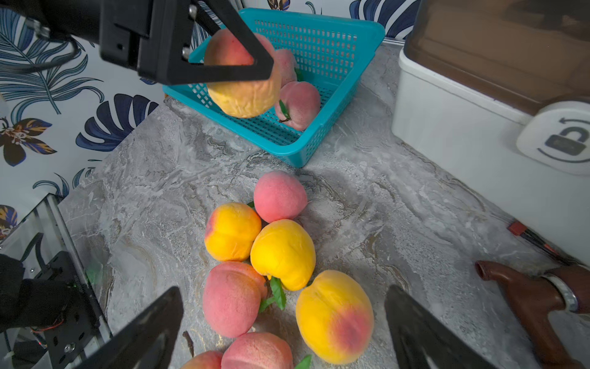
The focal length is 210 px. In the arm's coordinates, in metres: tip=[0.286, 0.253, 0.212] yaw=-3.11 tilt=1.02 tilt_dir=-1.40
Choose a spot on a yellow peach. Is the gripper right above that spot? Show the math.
Yellow peach: at (335, 316)
Spot straight below the gripper: (317, 306)
Gap right in the image ≈ 0.017 m
Gap up in the image ≈ -0.008 m
Image right, in the arm's axes = (cos(yaw), sin(yaw)) = (cos(-3.11), sin(-3.11)) = (-1.000, -0.032)
Image up, in the arm's axes = (-sin(yaw), cos(yaw)) = (0.032, -1.000)
Move = gap right * image right + gap up * image up = 0.017 * (-1.000, -0.032) + (-0.008) * (0.032, -1.000) = (-0.017, 0.007) m
Target = tip + move = (0.286, 0.253) + (-0.017, 0.007) = (0.269, 0.260) m
Length of the move = sqrt((-0.017)^2 + 0.007^2) = 0.018 m
Lined up (within 0.02 m)? 0.018 < 0.02, so yes
